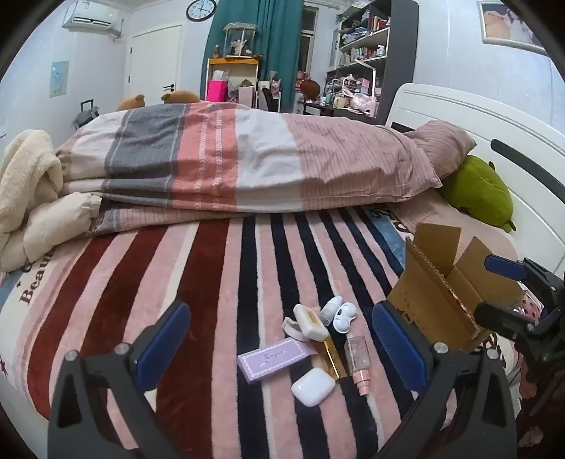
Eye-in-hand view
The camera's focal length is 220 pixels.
### How far does the camera sit from the spot at 301,95?
Estimated at 93.2 in.

### What's farther from the viewpoint: the spot at 282,60 or the spot at 260,161?
It's the spot at 282,60.

### Of the spot at 330,133 and the spot at 326,78, which has the smaller depth?
The spot at 330,133 is nearer.

### What's the depth of the spot at 214,156 in this frame?
Maybe 19.4 in.

### What distance separates the spot at 439,135 from the camera?
Approximately 20.1 in.

